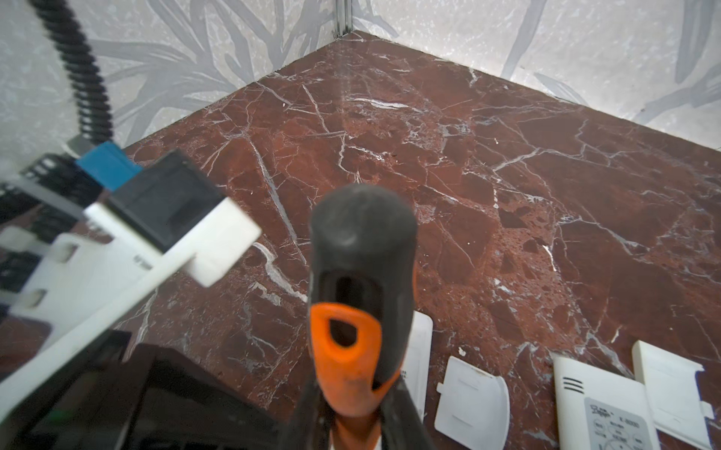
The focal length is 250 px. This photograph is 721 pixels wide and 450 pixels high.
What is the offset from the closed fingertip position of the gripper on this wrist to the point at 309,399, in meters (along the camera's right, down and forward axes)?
(-0.011, -0.005, -0.023)

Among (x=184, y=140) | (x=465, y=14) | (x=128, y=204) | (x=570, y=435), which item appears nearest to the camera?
(x=128, y=204)

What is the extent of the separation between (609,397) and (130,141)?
0.66 m

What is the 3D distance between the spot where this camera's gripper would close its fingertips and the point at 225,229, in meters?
0.07

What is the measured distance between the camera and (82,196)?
9.4cm

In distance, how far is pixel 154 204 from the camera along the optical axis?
0.299 ft

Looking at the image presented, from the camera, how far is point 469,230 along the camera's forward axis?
269 mm

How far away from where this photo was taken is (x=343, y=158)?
33.8 cm

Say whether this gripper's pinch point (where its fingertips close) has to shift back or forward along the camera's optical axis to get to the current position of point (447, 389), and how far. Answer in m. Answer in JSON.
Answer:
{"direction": "forward", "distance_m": 0.096}

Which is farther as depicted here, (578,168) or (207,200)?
(578,168)

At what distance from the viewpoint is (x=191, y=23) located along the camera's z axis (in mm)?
418

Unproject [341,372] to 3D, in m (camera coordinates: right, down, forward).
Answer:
(-0.002, 0.033, 0.061)

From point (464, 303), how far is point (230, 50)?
560mm

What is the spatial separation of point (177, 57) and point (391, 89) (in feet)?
1.19

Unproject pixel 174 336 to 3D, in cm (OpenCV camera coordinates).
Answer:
(-15.3, 8.9, 22.0)

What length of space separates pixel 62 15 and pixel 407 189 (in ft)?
0.90

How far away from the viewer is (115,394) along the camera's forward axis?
0.276 feet

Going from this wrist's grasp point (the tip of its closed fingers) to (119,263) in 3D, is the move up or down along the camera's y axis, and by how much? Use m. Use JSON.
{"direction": "up", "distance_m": 0.038}

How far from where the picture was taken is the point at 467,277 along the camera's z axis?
24.0 cm

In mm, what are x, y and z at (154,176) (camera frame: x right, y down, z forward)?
(-71, -17, 92)

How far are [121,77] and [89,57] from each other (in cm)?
41.7

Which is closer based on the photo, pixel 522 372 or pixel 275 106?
pixel 522 372

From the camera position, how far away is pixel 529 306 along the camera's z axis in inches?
8.80

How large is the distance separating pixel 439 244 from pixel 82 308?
0.829ft

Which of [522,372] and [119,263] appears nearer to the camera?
[119,263]

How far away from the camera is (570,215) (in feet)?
0.90

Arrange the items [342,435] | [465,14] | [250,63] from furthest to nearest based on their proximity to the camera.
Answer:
[250,63] > [465,14] > [342,435]
